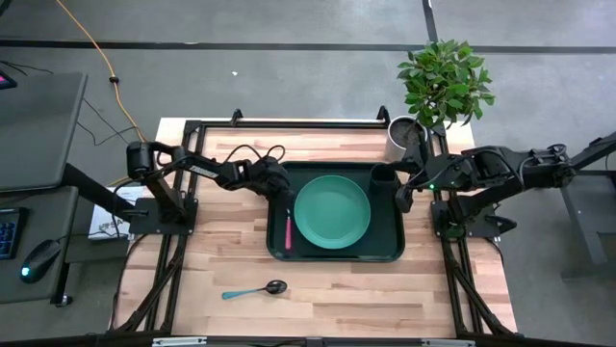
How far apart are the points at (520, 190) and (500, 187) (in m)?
0.05
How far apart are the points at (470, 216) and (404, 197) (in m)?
0.35
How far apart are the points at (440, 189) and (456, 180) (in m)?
0.10
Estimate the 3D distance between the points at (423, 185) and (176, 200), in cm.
68.6
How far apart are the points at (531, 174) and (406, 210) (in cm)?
35.9
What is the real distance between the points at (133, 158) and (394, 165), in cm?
61.3
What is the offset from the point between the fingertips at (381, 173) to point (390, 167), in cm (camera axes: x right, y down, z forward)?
2.4, -1.7, 0.7
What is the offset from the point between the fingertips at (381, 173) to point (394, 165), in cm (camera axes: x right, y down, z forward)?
3.1, -2.2, -0.4
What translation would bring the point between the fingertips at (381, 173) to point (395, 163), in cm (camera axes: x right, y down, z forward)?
3.1, -2.6, -1.0
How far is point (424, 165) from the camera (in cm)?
66.2
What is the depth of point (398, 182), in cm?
69.8
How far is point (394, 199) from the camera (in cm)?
66.8
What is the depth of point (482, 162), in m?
0.61
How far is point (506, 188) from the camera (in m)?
0.81
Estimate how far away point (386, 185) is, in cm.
73.7
